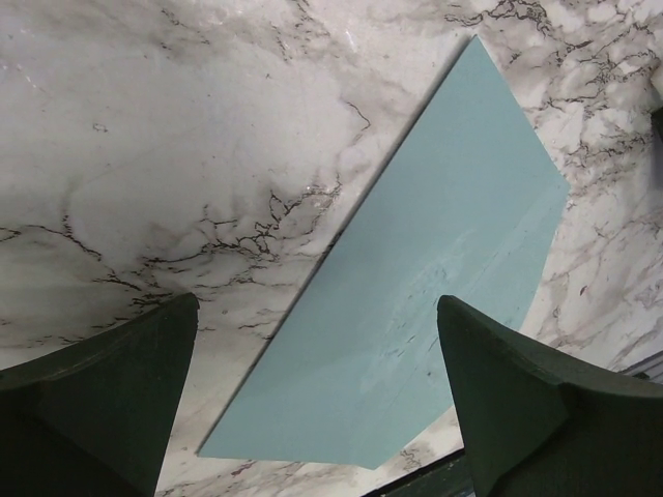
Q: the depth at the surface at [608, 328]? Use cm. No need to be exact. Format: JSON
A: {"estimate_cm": 40}
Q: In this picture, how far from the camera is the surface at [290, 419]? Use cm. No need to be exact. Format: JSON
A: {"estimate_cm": 21}
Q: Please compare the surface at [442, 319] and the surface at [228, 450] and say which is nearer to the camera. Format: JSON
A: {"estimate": "surface at [442, 319]"}
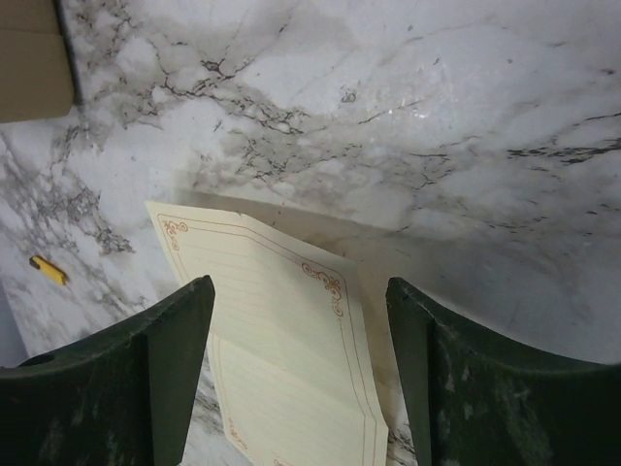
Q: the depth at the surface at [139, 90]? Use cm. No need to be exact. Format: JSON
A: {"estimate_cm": 23}
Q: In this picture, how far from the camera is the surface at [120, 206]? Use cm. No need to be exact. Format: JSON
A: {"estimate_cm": 29}
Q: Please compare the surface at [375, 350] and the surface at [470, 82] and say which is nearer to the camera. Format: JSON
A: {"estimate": "surface at [470, 82]"}
